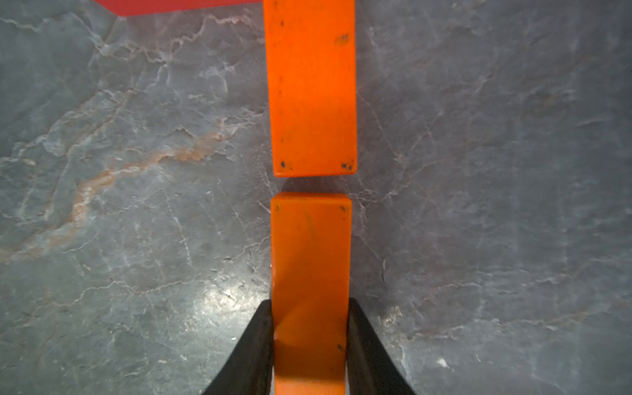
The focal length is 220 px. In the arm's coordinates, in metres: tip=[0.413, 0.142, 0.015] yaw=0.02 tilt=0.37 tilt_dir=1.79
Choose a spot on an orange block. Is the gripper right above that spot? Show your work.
Orange block: at (311, 260)
Going straight down, the gripper lands at: (312, 317)
Gap right in the picture ≈ 0.001 m
Gap up in the picture ≈ 0.030 m
Picture right, in the arm's axes = (cos(yaw), sin(yaw)) = (cos(0.02), sin(0.02)) = (1.000, 0.020)
Picture up, in the arm's axes = (-sin(yaw), cos(yaw)) = (-0.020, 1.000)
Move = gap right × picture right + gap up × picture up = 0.001 × (1.000, 0.020) + 0.030 × (-0.020, 1.000) = (0.000, 0.030) m
Target = tip + move = (0.413, 0.142) + (0.000, 0.030) = (0.413, 0.172) m
Length of the move = √(0.000² + 0.030²) = 0.030 m
Lined up (within 0.02 m)? 0.030 ≥ 0.02, so no
